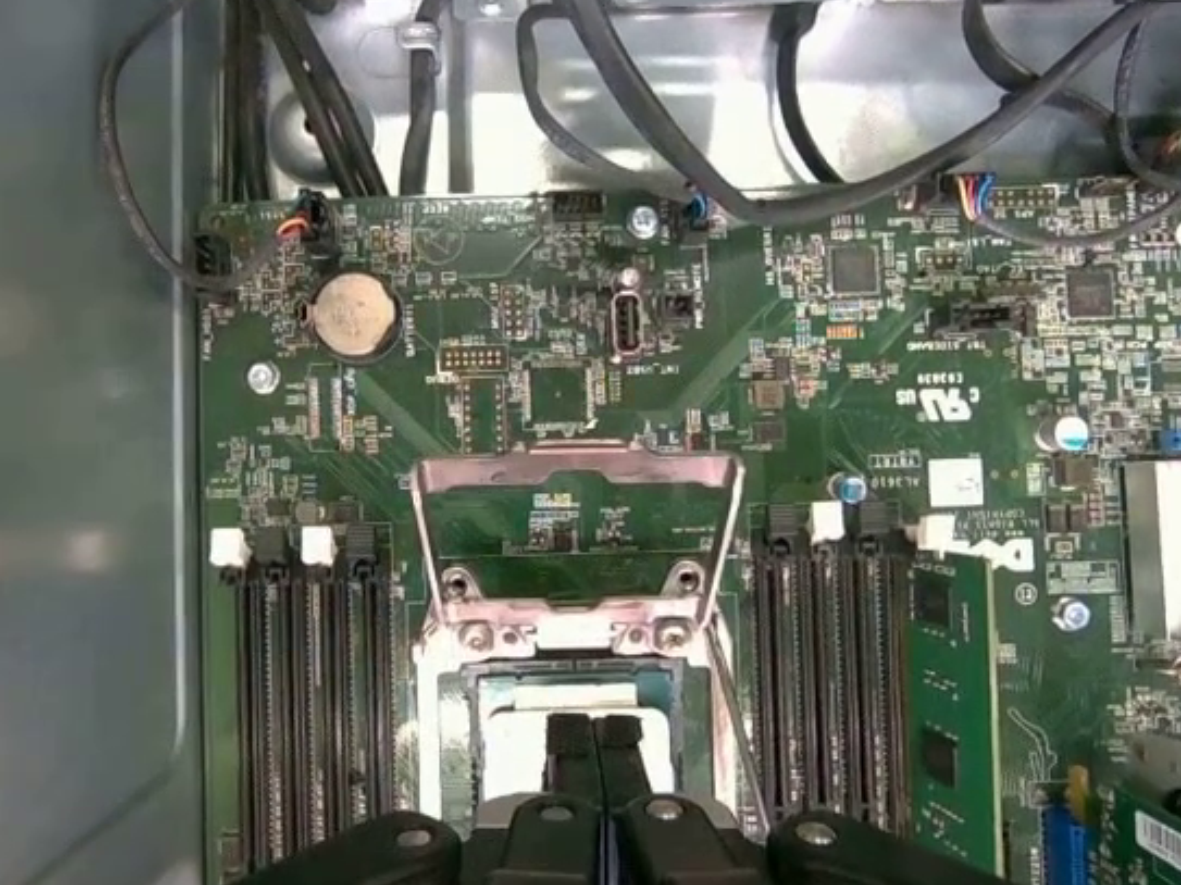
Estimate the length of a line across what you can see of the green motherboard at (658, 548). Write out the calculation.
Actual size ≈ 21.9 cm
Endpoints: (208, 542), (1150, 555)
Size in the image = √((1150 - 208)² + (555 - 542)²) = 942 px
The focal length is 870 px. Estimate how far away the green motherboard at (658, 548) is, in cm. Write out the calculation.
Depth = focal length × actual size / size in the image = 870 × 21.9 / 942 = 20.2 cm
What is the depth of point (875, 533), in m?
0.194
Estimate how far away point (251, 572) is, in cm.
20.2
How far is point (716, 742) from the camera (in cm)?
20.4
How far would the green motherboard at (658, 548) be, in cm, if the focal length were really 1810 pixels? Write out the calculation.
Depth = focal length × actual size / size in the image = 1810 × 21.9 / 942 = 42.1 cm
